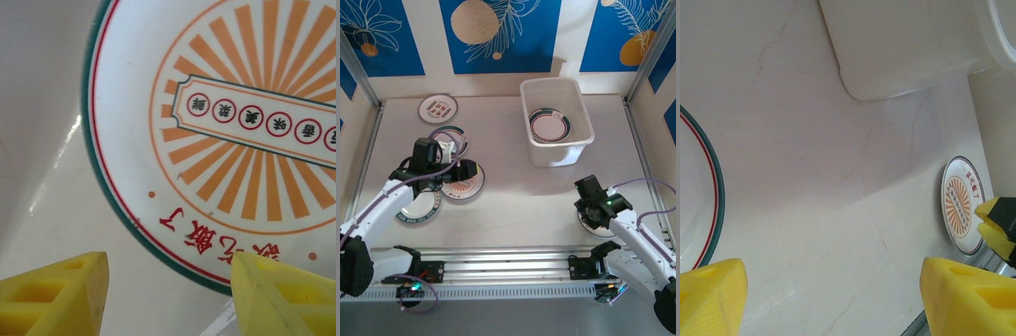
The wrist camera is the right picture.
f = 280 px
Operator: Where does the plastic bin located at [913, 49] sit laterally compared with the fingertips? I need it in centimeters. Tell me briefly.
Robot: Approximately 8.0 cm right.
